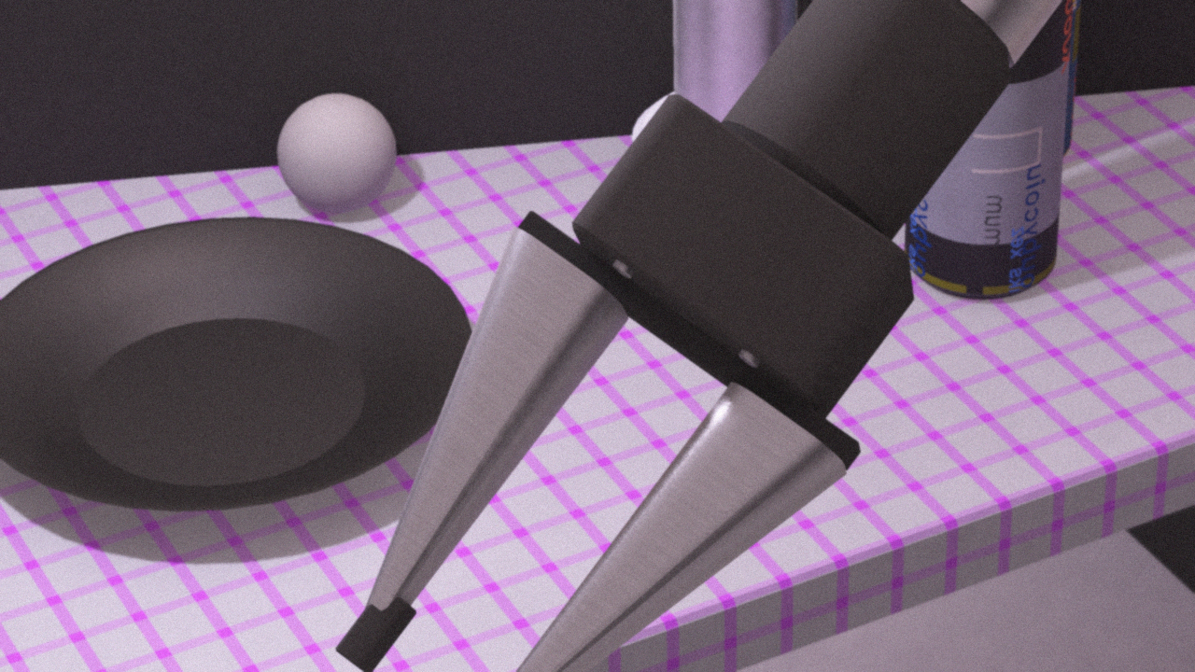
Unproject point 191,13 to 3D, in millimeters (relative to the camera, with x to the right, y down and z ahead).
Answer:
(-145, -116, 1223)

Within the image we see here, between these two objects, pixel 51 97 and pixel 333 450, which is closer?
pixel 333 450

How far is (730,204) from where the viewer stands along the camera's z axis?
731 mm

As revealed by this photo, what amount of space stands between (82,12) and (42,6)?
1.4 cm

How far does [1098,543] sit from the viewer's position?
8.192 ft

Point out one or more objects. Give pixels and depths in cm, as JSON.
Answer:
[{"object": "ball", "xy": [336, 153], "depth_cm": 120.7}]

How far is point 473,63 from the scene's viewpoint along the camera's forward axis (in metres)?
1.249

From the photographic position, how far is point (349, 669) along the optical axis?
1025 mm

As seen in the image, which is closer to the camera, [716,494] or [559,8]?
[716,494]

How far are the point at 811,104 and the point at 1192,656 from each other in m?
1.719

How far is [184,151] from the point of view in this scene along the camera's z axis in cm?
125.4

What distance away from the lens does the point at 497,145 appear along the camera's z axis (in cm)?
127.0

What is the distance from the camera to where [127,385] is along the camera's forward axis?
1.142 metres

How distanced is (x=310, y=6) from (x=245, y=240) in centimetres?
9.6

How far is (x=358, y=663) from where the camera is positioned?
734 mm

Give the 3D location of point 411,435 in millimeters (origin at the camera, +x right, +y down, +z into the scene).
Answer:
(-59, 32, 1086)

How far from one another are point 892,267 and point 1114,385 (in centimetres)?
42.7

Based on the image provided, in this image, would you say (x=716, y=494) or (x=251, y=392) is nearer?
(x=716, y=494)
